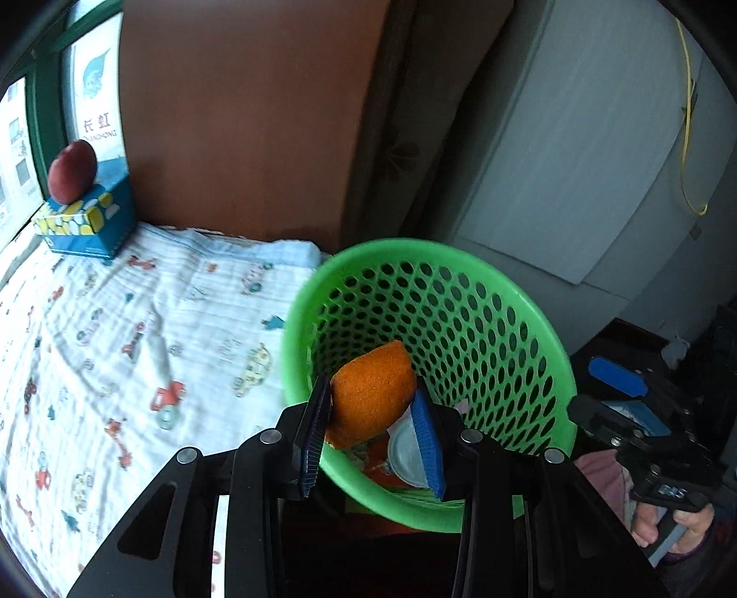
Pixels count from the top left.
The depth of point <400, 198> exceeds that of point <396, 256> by 12.0 inches.
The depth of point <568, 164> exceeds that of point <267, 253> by 2.6 inches.
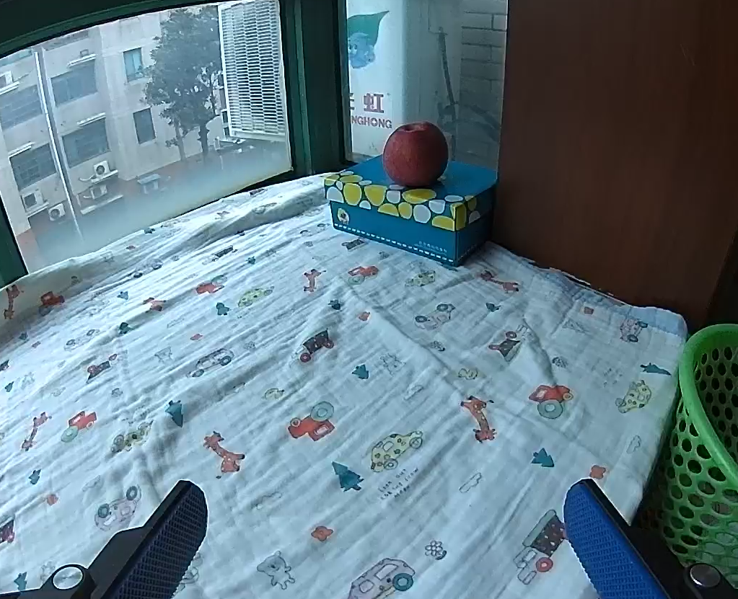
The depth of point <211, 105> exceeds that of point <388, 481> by 15.9 inches.
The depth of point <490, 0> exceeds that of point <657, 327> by 23.2 inches.
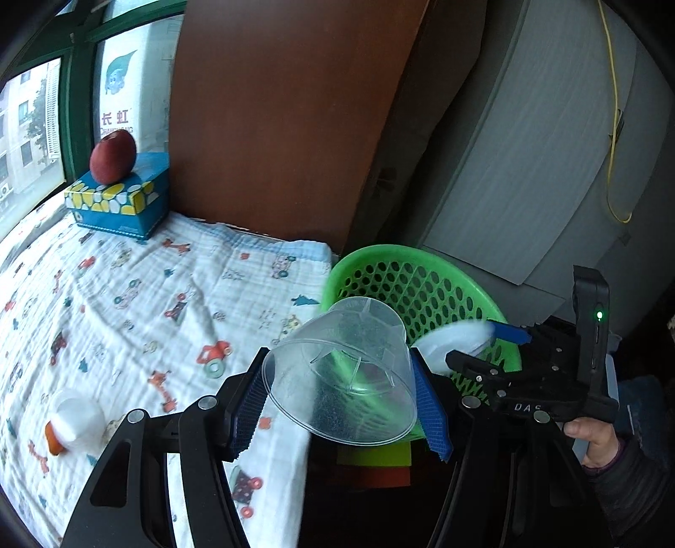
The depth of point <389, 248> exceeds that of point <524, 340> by 5.2 inches.
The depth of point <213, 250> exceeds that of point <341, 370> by 7.7 inches.
